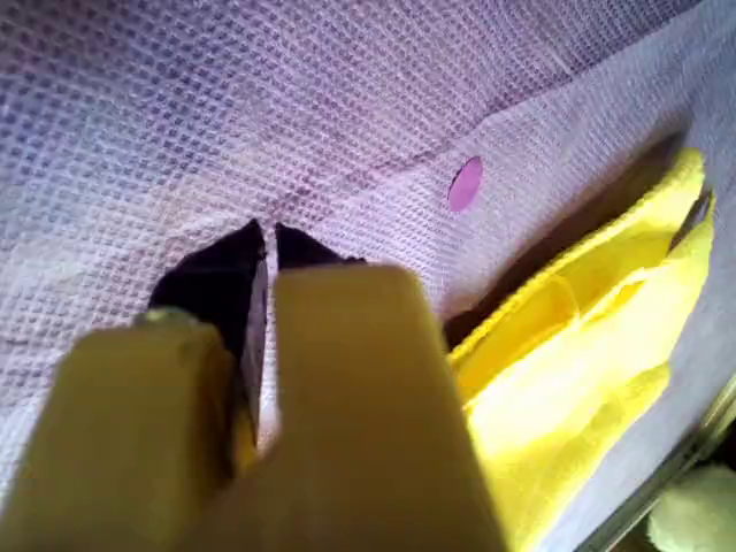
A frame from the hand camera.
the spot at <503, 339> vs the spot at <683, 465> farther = spot at <683, 465>
